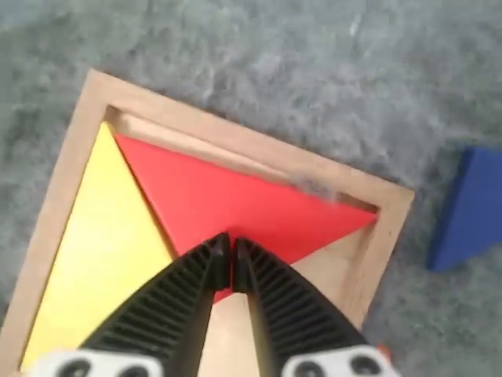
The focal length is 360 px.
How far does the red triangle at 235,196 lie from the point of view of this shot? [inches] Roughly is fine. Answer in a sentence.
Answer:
From the viewpoint of this photo, the red triangle at 235,196 is 5 in away.
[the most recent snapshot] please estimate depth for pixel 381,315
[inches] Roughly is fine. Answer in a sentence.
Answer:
The depth of pixel 381,315 is 6 in.
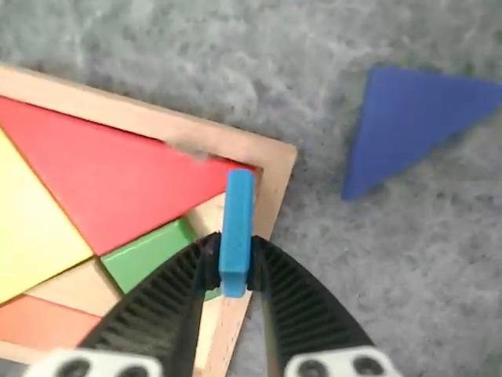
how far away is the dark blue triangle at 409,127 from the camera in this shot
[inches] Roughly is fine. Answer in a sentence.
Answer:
The distance from the camera to the dark blue triangle at 409,127 comes out to 5 in.
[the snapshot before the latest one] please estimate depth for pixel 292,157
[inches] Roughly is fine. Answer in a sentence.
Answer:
Pixel 292,157 lies at roughly 5 in from the camera.
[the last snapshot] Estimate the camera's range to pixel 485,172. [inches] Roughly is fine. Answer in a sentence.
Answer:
The distance from the camera to pixel 485,172 is 5 in.
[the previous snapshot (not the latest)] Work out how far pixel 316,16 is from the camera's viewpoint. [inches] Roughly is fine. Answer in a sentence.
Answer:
From the lens, pixel 316,16 is about 5 in away.
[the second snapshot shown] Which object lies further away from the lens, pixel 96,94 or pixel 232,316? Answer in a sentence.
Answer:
Between pixel 96,94 and pixel 232,316, the one lying at greater depth is pixel 232,316.
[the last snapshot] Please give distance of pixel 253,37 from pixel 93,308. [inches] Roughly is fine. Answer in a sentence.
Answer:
The 3D distance between pixel 253,37 and pixel 93,308 comes to 5 in.
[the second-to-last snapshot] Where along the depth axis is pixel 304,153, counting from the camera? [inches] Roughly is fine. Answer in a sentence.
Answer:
Relative to the camera, pixel 304,153 sits at a depth of 5 in.
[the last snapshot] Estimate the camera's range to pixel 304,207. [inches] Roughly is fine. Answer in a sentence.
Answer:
In camera coordinates, pixel 304,207 has a depth of 6 in.
